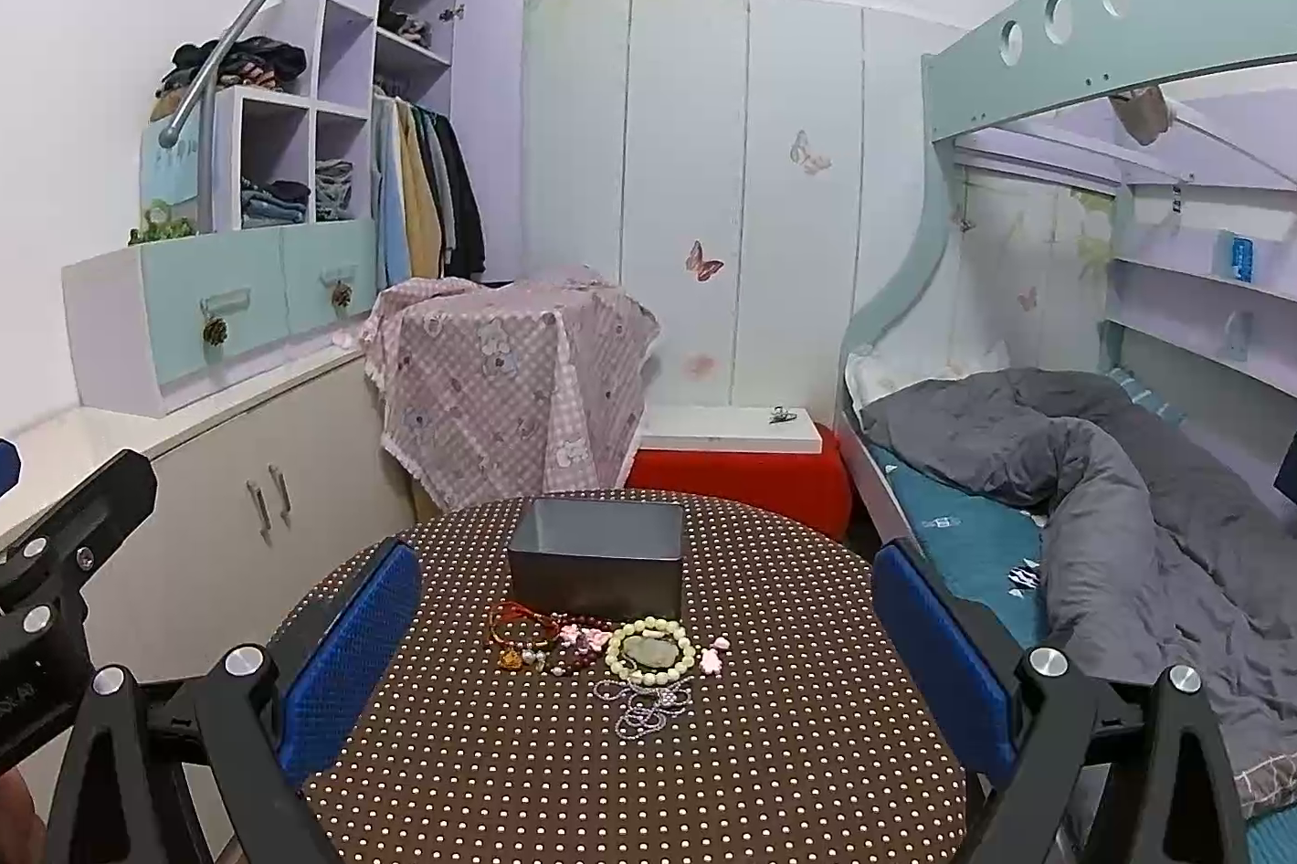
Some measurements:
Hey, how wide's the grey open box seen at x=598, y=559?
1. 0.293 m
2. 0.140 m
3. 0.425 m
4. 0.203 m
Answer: 2
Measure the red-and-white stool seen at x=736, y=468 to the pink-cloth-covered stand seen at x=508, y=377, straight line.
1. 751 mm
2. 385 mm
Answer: 1
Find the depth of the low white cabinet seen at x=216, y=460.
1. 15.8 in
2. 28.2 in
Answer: 2
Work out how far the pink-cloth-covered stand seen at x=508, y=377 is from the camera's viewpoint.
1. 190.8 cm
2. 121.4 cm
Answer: 2
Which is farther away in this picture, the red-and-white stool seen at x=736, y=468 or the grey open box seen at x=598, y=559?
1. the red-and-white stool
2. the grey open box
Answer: 1
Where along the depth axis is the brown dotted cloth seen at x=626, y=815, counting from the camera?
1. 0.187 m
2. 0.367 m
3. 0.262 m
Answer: 3
